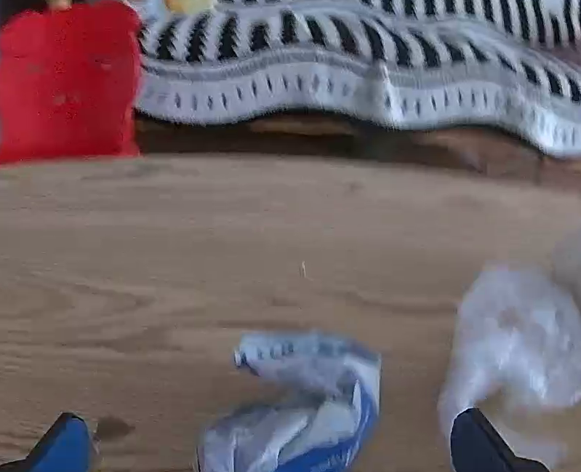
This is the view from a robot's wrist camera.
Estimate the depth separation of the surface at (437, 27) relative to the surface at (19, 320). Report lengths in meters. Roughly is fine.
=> 0.97 m
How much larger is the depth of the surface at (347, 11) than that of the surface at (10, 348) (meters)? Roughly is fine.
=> 0.98 m
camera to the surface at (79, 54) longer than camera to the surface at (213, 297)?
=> Yes
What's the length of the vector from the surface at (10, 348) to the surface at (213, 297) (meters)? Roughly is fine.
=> 0.12 m
